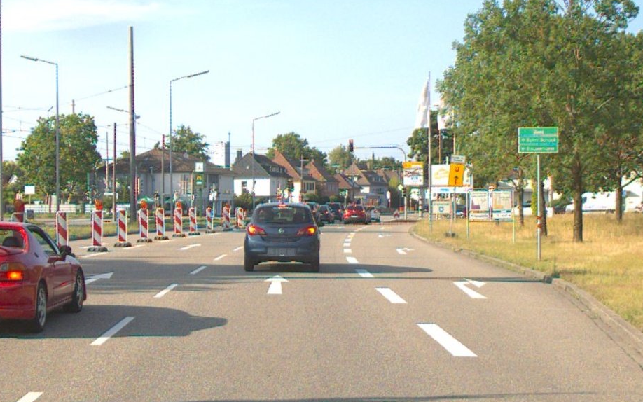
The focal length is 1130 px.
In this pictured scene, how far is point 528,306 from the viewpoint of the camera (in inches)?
672

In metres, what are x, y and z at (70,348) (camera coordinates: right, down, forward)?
(-2.56, 1.43, 11.45)

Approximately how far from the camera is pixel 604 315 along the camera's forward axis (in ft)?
52.5

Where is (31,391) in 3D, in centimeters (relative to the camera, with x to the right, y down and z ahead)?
(-231, 145, 894)

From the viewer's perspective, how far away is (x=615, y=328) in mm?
14378

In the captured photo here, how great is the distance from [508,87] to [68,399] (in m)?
33.7

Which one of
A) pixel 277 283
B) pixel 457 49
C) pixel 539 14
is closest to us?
pixel 277 283

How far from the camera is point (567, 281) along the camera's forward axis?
2131 centimetres

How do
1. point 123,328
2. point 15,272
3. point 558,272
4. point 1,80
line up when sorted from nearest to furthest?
point 15,272 < point 123,328 < point 558,272 < point 1,80

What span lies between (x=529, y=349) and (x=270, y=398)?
4165mm

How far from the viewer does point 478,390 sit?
941 centimetres

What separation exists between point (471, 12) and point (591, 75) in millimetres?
4973

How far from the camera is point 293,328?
13.8 m

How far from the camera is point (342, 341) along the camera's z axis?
12.4 meters

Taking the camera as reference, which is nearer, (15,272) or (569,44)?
(15,272)

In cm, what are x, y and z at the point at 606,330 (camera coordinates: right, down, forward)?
(349, 152, 1400)

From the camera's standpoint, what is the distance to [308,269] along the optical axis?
25077 millimetres

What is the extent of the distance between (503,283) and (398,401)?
43.5 feet

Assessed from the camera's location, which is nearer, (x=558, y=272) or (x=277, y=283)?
(x=277, y=283)

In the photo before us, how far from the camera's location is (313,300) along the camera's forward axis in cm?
1740

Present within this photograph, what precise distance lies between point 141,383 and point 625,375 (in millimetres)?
4364

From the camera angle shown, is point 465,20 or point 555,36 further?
point 465,20

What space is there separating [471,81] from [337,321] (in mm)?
28067
